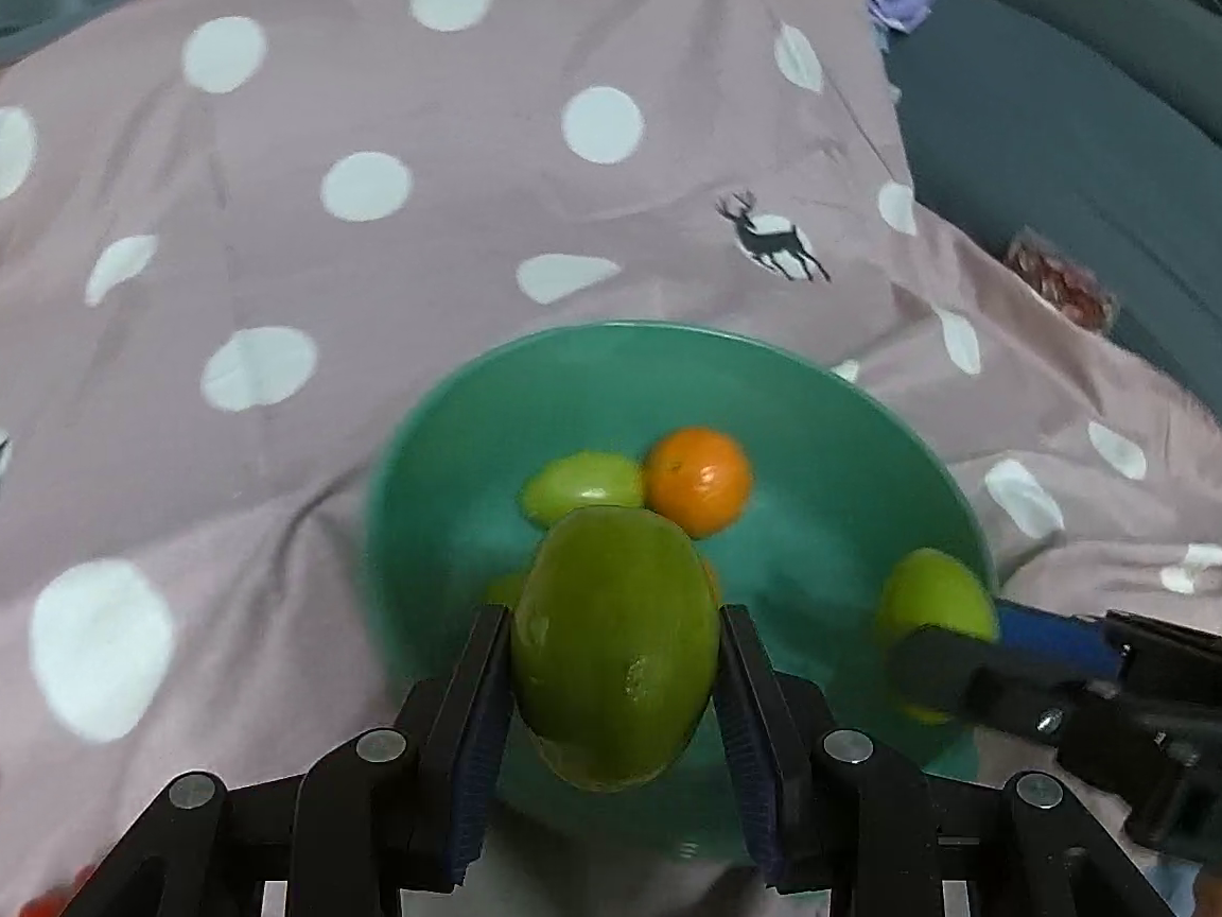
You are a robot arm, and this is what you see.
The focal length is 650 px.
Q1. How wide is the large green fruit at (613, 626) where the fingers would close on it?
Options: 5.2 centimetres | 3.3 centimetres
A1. 3.3 centimetres

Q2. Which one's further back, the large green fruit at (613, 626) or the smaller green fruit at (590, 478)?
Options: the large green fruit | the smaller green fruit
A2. the smaller green fruit

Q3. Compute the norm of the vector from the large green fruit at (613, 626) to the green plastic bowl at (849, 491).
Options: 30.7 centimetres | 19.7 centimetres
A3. 19.7 centimetres

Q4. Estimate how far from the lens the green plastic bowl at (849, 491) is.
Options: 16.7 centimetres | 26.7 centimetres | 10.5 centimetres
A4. 26.7 centimetres

